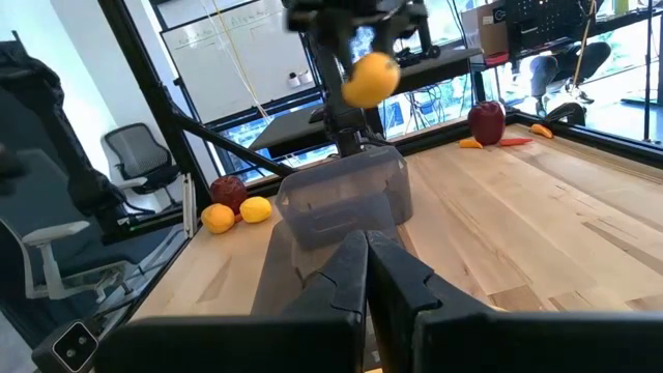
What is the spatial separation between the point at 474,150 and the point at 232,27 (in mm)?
2937

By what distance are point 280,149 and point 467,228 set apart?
2.509 ft

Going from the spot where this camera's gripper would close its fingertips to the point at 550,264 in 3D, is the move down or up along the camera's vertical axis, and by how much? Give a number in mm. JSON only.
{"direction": "down", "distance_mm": 57}

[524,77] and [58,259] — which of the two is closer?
[58,259]

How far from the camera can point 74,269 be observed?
1.635 metres

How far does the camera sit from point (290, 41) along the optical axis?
9.946ft

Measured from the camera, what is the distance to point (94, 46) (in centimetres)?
304.1

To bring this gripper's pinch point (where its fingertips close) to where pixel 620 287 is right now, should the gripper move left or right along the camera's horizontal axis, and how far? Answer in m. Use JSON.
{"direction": "right", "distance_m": 0.224}

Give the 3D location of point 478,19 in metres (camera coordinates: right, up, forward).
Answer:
(0.931, 1.123, 2.229)

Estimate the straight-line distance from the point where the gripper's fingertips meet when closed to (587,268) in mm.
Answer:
300

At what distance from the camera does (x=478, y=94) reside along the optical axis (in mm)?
2684

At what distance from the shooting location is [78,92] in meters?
2.949

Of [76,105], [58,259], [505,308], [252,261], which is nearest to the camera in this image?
[505,308]

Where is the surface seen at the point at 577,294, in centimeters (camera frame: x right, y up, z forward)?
(20.4, -9.1, 28.5)

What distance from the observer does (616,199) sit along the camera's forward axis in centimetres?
38.7

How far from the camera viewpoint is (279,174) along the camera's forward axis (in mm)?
755

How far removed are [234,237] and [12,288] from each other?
1868 millimetres

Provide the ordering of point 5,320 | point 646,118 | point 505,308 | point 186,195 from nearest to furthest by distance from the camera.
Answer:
point 505,308, point 186,195, point 5,320, point 646,118

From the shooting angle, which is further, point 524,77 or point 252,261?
point 524,77

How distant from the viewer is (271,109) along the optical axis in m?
3.192

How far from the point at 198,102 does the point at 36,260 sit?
1952 mm

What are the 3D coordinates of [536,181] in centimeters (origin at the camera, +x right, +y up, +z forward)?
(28.2, 0.8, 47.7)

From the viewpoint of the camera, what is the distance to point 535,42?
217.5 centimetres

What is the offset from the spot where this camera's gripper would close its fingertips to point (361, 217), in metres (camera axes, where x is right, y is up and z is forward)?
(0.018, -0.018, 0.313)

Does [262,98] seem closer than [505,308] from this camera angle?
No

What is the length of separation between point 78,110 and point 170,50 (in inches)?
37.33

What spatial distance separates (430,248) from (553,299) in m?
0.145
